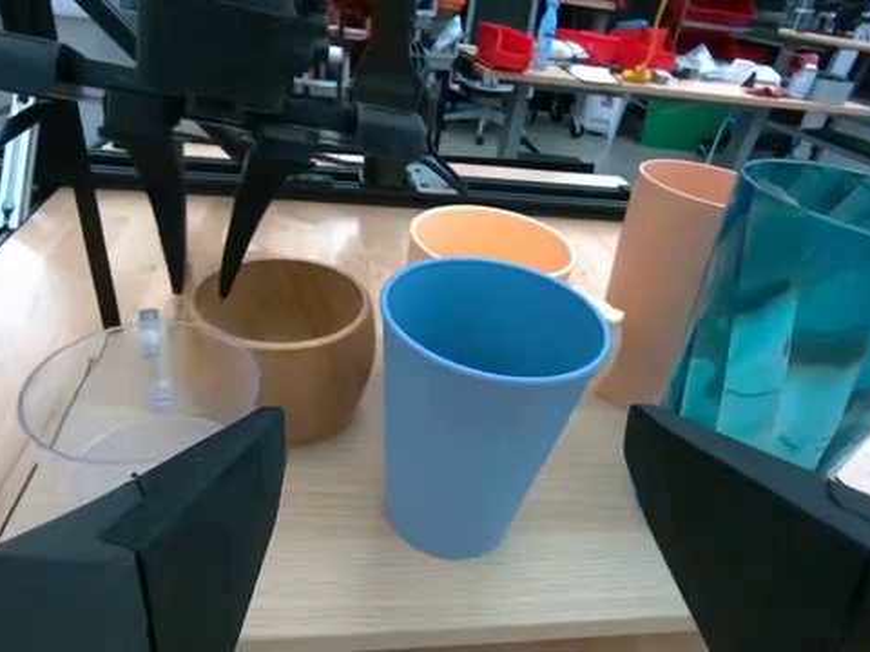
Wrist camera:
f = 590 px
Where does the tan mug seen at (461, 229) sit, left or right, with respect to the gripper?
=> right
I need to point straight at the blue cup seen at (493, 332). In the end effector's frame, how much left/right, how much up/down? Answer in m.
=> right: 0.030 metres / down: 0.035 metres
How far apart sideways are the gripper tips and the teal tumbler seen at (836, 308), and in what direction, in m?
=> right: 0.128 metres
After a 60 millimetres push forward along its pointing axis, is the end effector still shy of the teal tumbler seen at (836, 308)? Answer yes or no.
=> yes
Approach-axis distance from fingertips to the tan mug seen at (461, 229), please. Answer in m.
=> about 0.239 metres
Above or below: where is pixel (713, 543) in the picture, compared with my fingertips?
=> below
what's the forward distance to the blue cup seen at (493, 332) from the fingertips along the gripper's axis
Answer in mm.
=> about 140 millimetres
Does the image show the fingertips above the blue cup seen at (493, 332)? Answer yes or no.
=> no
